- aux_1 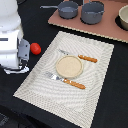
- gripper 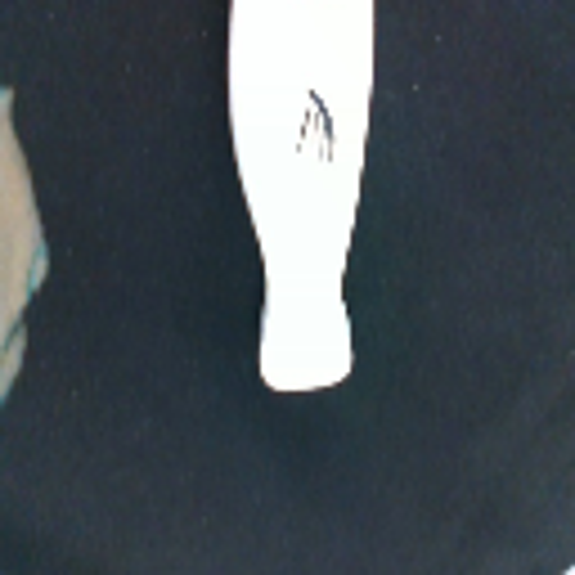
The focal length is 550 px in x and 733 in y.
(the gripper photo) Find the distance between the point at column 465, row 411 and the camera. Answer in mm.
159 mm
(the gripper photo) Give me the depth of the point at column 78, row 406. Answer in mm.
157 mm
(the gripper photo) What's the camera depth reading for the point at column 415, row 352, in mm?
151 mm
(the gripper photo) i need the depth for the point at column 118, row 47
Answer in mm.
120 mm
